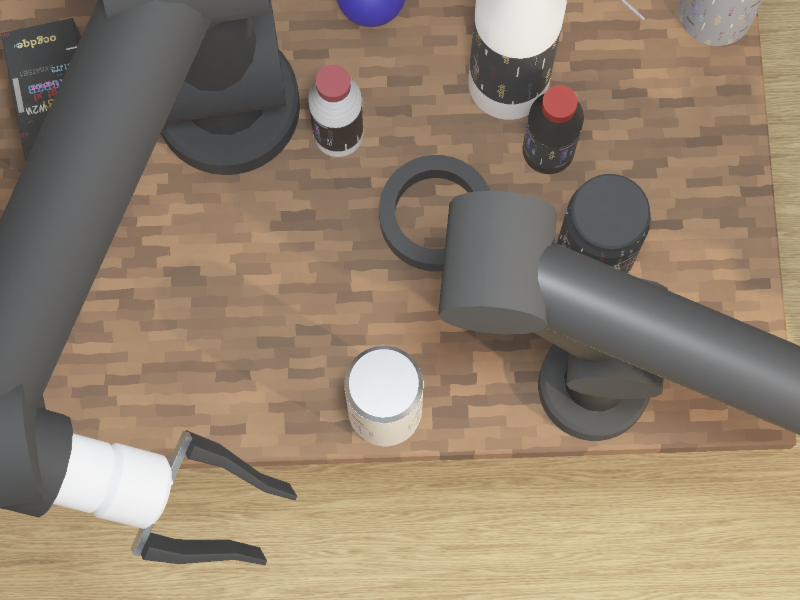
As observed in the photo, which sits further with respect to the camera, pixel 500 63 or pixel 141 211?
pixel 141 211

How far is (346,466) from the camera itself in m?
2.207

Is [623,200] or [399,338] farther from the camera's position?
[399,338]

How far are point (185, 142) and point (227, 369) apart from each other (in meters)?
0.212

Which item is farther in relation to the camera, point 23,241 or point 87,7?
point 87,7

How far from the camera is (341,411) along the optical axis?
62.63 inches

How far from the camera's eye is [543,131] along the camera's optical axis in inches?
61.32

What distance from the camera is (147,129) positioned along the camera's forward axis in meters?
1.249

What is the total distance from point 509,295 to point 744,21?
0.558m

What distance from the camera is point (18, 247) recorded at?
4.074 feet

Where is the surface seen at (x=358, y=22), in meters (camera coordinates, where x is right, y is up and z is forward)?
(-0.039, 0.259, 1.651)

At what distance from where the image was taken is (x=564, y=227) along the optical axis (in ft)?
5.015

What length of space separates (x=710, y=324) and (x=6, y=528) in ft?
4.026

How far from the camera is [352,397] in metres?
1.470

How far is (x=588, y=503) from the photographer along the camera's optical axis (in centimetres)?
219.5

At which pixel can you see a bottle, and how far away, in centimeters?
(336, 112), 155.2 centimeters

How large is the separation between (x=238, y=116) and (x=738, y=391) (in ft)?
1.885

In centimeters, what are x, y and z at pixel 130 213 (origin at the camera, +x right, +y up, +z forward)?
(-25.0, 8.0, 163.8)
